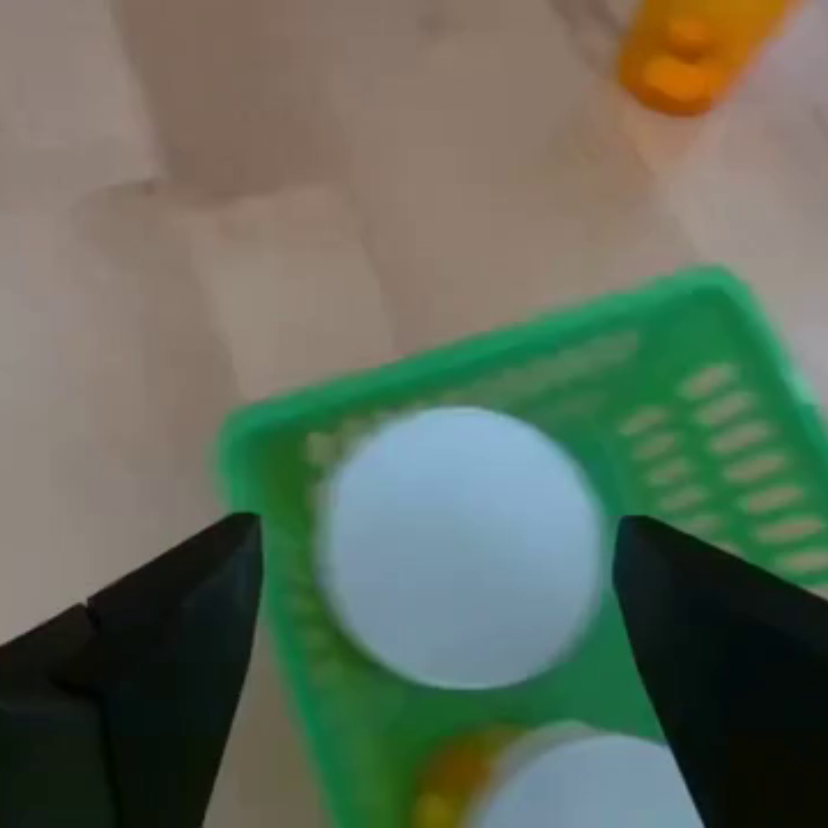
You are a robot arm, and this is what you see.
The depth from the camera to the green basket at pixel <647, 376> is 7.0in.
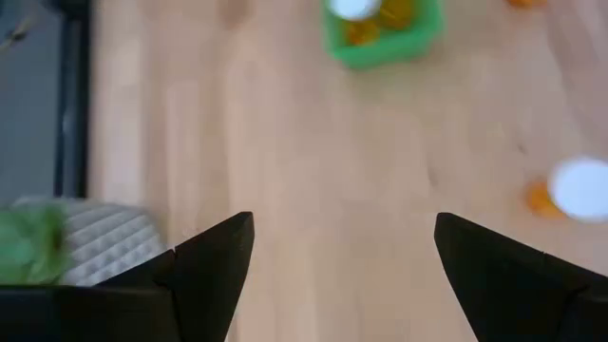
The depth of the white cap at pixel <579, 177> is 9.2in.
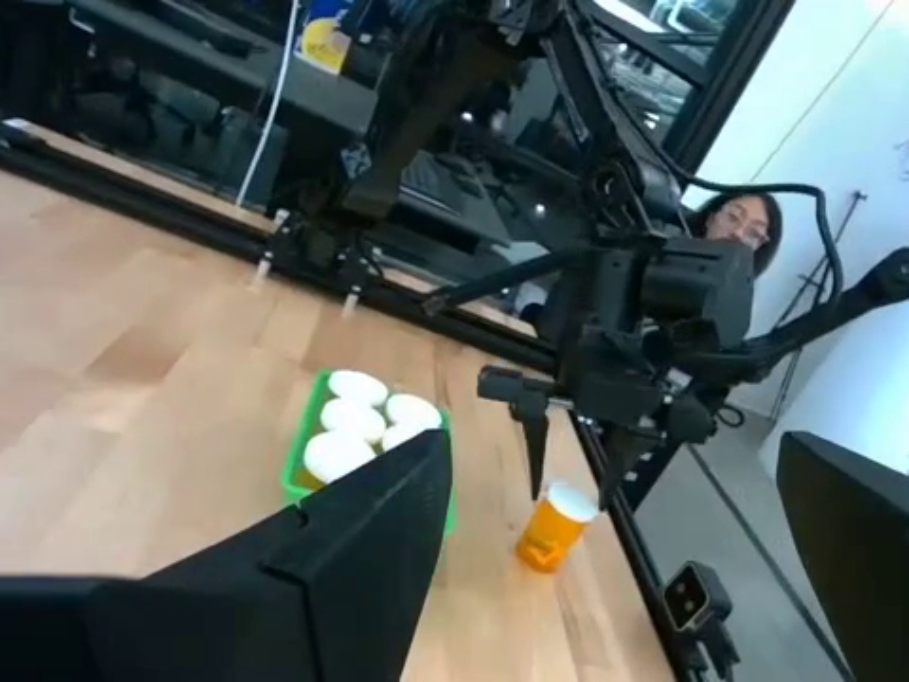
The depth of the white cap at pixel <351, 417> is 17.1in.
